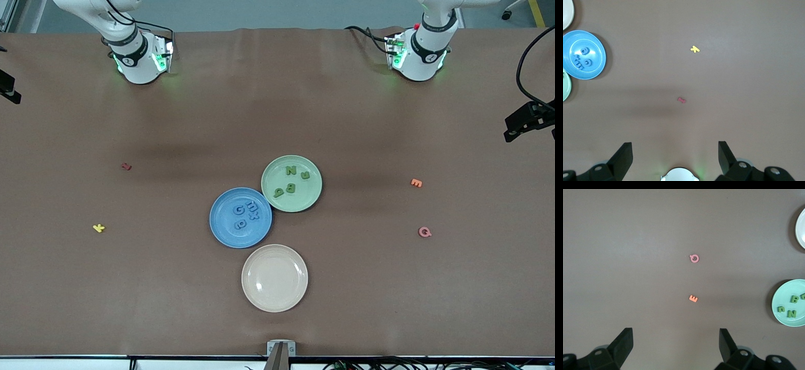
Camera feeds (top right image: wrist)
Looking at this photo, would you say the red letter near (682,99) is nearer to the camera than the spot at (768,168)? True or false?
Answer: false
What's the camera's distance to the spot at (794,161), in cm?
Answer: approx. 69.7 cm
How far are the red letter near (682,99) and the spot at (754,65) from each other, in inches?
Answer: approx. 13.5 in
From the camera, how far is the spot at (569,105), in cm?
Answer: approx. 66.6 cm
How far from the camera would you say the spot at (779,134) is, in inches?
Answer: approx. 26.5 in
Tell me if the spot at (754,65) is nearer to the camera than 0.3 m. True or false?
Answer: false
